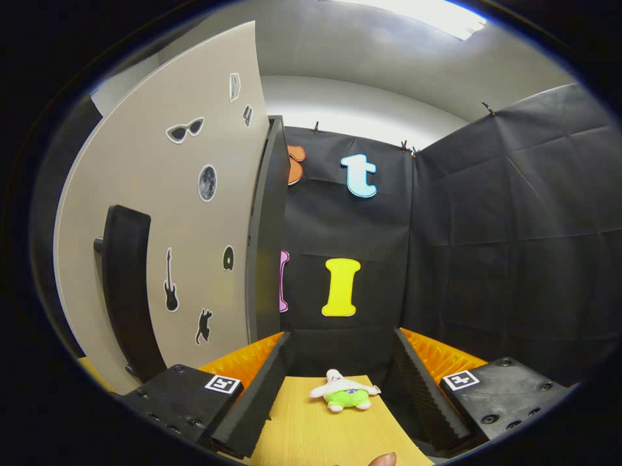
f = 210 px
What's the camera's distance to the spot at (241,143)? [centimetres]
29.7
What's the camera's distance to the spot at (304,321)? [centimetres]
91.0
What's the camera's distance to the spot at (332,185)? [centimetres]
97.8
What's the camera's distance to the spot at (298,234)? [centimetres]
94.2
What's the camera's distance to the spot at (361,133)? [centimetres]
109.4
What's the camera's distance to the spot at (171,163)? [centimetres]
13.9
